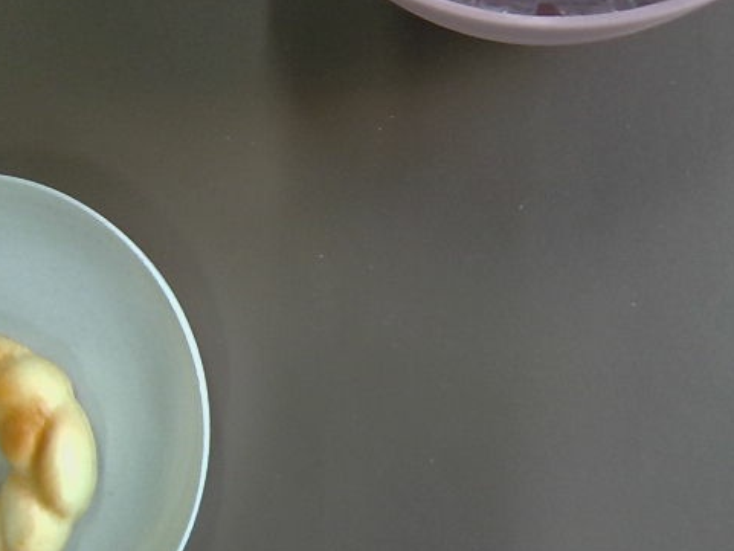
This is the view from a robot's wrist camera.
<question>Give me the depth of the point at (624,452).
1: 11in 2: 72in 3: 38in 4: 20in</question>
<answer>1: 11in</answer>
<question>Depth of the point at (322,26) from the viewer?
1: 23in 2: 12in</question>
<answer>2: 12in</answer>
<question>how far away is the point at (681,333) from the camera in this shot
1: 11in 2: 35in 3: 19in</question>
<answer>1: 11in</answer>
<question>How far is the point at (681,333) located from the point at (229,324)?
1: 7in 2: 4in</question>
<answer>1: 7in</answer>
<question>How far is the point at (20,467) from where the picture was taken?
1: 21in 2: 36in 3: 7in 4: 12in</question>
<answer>4: 12in</answer>
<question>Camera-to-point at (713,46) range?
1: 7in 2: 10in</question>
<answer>2: 10in</answer>
